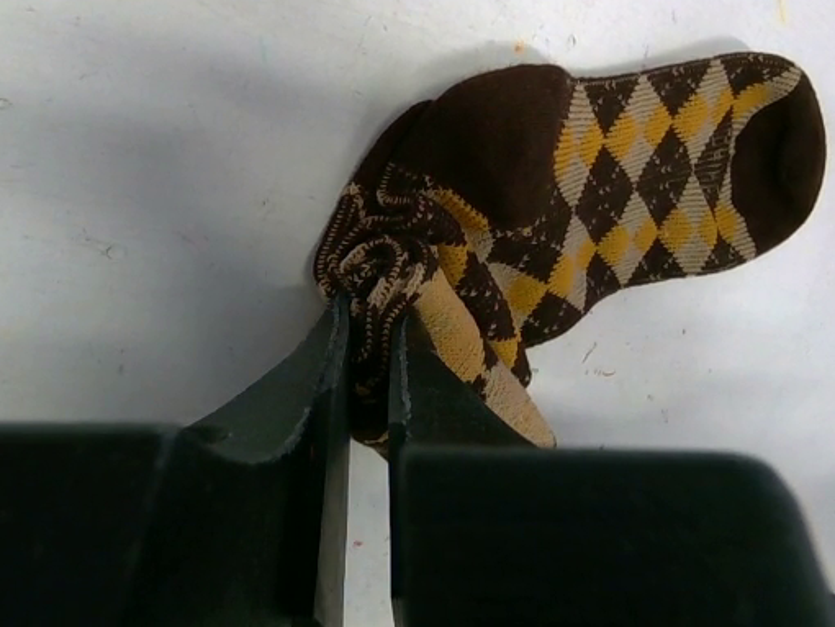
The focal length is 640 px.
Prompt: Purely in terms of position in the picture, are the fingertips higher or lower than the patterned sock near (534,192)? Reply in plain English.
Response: In the picture, the fingertips appear lower than the patterned sock near (534,192).

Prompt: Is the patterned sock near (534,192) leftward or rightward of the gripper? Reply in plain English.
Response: Pretty sure it's right.

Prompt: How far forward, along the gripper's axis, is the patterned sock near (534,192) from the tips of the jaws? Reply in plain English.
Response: About 0.041 meters.

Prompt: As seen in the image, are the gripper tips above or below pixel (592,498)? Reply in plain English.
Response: The gripper tips appear above pixel (592,498) in the image.

